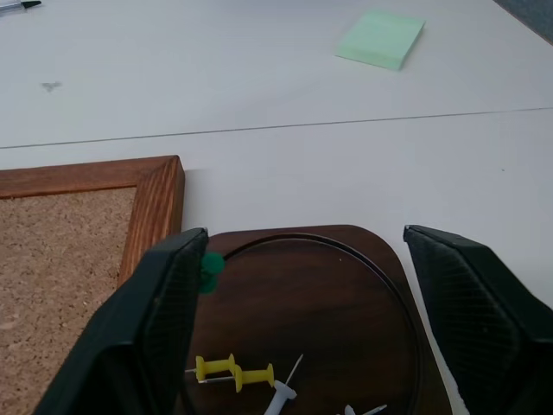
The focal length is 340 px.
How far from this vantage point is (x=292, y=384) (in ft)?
0.38

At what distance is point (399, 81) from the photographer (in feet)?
0.84

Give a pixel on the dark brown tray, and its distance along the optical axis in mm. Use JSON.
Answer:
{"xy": [311, 295], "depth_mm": 138}

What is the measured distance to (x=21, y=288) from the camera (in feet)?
0.45

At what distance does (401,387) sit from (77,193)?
0.17m

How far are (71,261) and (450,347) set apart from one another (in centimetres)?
14.3

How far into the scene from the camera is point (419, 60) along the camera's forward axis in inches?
10.79

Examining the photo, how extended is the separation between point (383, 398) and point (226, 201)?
0.368ft

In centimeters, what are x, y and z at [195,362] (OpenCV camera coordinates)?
(-2.7, 5.5, 12.1)

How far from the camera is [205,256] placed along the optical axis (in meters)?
0.10

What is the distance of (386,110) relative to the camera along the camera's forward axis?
9.20 inches

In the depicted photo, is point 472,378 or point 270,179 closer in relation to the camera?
point 472,378

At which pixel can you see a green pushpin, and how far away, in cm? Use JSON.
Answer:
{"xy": [209, 271], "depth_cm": 9.6}

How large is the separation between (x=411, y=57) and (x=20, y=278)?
0.984 ft

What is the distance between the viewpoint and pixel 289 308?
0.14m

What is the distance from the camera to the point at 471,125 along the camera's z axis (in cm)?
22.0

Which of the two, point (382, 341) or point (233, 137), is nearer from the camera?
point (382, 341)

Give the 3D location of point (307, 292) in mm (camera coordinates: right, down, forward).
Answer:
(15, 34, 139)

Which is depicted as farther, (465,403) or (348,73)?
(348,73)
